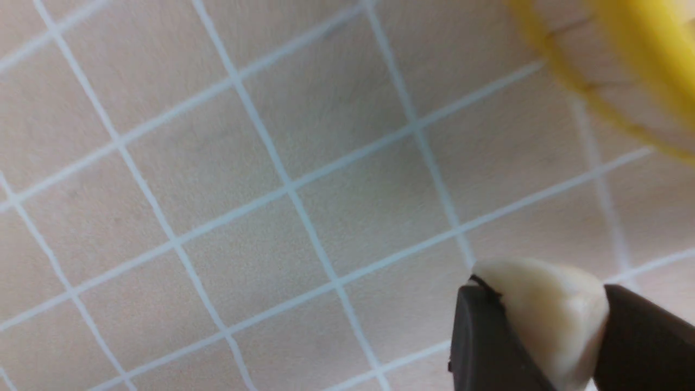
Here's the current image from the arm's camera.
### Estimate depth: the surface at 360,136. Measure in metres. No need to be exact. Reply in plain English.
In camera coordinates, the surface at 360,136 has a depth of 0.16 metres.

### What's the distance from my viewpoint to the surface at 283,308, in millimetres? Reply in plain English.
The surface at 283,308 is at a depth of 176 millimetres.

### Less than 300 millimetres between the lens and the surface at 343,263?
Yes

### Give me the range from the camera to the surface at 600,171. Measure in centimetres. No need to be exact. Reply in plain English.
The surface at 600,171 is at a depth of 15 centimetres.

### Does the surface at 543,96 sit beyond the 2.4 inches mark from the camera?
Yes

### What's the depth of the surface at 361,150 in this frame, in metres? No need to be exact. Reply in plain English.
The range from the camera to the surface at 361,150 is 0.16 metres.

